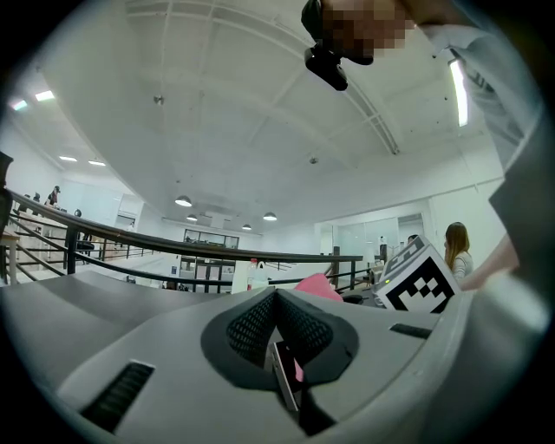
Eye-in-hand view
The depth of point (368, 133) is 2.3 metres.
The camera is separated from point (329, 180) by 4.0 metres.
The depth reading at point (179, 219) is 6.4 metres.
